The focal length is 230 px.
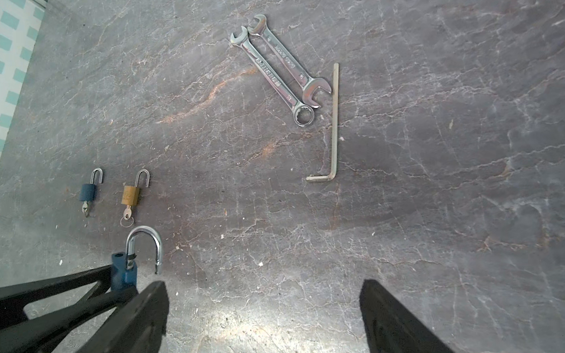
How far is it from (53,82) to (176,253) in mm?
494

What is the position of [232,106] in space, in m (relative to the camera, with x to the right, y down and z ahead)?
(-0.063, -0.082, 0.273)

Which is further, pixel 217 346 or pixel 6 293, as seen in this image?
pixel 217 346

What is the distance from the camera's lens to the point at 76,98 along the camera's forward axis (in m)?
0.399

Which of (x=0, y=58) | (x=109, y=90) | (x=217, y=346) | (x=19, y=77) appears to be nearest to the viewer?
(x=217, y=346)

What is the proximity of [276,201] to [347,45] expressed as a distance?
0.555 ft

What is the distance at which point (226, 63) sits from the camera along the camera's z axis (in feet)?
0.945

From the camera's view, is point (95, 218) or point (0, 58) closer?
point (95, 218)

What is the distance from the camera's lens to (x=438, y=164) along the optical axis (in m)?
0.196

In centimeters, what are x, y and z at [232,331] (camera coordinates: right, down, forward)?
(-5.1, 14.5, 22.7)

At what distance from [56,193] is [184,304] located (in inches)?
13.08

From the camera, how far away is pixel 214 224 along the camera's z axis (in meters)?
0.254

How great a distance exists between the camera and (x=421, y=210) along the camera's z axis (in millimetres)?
194

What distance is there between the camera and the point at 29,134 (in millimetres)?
440

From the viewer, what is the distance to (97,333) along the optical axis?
0.211 ft

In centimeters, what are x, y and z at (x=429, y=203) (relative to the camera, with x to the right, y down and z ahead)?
(11.8, 1.9, 19.3)

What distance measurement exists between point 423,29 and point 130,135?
1.276ft

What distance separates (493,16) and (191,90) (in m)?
0.319

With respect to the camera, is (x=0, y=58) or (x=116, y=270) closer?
(x=116, y=270)

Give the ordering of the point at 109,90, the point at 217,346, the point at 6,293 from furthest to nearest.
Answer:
1. the point at 109,90
2. the point at 217,346
3. the point at 6,293

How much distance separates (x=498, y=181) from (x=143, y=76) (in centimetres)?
44.4

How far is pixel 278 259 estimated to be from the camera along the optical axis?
22.4 cm

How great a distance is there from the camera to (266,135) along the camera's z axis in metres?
0.251
